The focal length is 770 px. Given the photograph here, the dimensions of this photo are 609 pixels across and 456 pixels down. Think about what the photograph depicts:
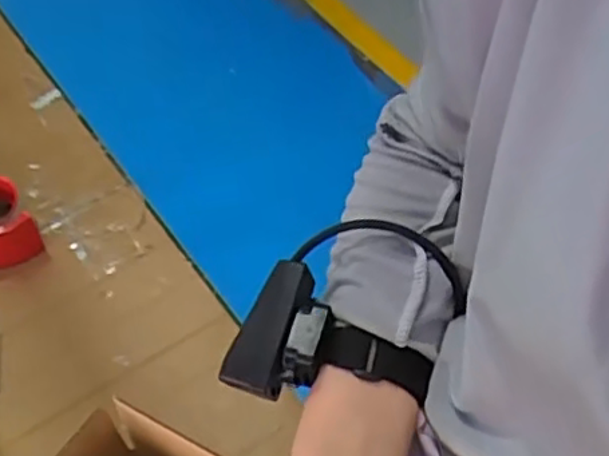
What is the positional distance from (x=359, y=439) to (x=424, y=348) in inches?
2.50

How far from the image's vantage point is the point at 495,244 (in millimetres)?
300

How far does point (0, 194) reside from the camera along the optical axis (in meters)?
0.79

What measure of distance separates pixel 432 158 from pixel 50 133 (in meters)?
0.64

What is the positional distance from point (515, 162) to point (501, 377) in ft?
0.31

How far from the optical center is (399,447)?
36.9 centimetres

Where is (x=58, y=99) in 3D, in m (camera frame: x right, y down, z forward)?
(-0.292, -0.148, 0.914)

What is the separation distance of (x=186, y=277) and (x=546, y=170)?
1.870ft

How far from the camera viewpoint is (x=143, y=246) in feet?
2.65

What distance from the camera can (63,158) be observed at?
0.92 meters

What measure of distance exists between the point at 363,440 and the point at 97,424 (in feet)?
0.70

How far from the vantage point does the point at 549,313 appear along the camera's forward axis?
272 mm

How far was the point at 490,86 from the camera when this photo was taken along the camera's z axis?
0.31 m

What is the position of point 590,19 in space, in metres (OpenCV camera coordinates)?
(0.085, -0.061, 0.243)

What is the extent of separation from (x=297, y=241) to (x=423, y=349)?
1.99 m

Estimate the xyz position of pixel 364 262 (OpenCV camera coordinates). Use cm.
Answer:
(3.0, 1.9, 39.8)

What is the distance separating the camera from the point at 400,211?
40.7 centimetres

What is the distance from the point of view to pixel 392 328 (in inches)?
14.86
